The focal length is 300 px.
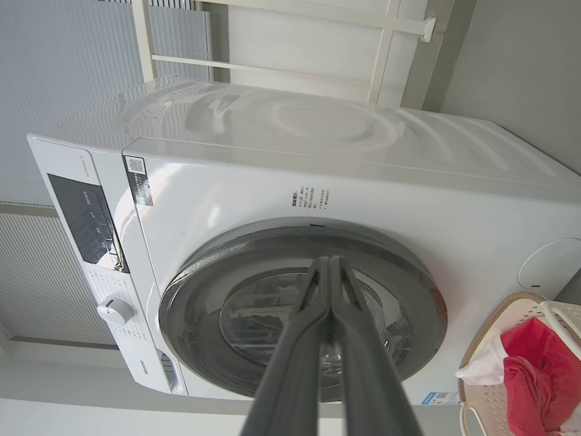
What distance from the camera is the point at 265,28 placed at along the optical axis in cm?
112.6

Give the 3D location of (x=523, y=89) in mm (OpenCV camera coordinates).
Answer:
(523, -293, 632)

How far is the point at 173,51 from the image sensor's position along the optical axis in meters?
1.128

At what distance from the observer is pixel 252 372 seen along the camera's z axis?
56.9 cm

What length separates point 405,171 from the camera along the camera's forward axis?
406 mm

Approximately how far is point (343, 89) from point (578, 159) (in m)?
0.882

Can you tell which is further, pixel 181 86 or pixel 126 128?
pixel 181 86

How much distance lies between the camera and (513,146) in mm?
562

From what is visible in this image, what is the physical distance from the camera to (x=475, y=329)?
0.489 meters

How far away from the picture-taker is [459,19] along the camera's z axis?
92.2 centimetres

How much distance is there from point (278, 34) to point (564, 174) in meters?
1.027

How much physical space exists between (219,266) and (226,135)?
194 millimetres

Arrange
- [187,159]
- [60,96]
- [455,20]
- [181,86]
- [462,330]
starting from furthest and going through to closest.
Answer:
[60,96] → [455,20] → [181,86] → [462,330] → [187,159]

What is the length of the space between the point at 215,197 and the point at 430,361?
454 millimetres

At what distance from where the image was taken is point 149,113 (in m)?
0.526

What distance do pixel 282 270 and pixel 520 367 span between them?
0.405 meters

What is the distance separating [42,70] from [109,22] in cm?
31.9

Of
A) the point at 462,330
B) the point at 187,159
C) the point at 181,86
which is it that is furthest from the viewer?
the point at 181,86

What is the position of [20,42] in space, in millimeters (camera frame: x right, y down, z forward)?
(-925, -604, 1104)

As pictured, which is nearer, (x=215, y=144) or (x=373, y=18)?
(x=215, y=144)

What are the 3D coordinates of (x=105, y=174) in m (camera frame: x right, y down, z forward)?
(-0.234, -0.054, 0.402)

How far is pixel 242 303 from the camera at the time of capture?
1.588ft

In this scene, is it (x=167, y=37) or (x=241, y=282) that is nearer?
(x=241, y=282)
